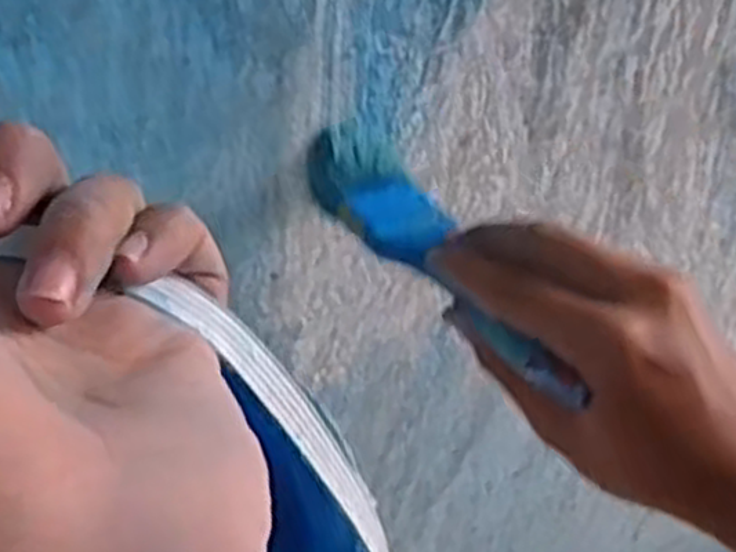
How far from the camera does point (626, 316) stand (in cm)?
35.8

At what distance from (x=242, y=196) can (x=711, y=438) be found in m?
0.227

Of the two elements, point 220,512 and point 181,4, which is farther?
point 181,4

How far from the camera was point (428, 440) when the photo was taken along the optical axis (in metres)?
0.655

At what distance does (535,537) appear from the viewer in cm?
79.7

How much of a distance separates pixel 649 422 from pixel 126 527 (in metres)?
0.244

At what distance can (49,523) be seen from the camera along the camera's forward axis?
157 millimetres

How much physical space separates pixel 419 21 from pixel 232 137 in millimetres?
96

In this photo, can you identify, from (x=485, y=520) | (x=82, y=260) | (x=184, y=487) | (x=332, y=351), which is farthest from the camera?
(x=485, y=520)

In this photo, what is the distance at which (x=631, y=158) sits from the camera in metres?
0.573

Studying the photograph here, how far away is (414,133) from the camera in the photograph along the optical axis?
1.623 ft

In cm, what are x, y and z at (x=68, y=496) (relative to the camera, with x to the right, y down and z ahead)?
(-4.6, 3.4, 16.1)

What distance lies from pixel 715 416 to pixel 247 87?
22.8 cm

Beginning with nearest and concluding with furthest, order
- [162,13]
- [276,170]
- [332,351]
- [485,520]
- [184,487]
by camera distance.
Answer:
[184,487] < [162,13] < [276,170] < [332,351] < [485,520]

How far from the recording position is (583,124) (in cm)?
54.3

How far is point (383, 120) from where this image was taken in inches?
18.96

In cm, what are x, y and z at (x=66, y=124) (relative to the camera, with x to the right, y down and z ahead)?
(-11.8, -5.9, 41.5)

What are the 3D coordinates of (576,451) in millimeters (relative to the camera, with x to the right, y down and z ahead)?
(79, 67, 394)

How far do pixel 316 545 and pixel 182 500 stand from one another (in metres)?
0.142

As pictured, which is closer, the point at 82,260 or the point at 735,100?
the point at 82,260

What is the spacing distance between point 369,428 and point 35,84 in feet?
0.991

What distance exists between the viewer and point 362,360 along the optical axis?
58.2 cm

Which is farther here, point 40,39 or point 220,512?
point 40,39
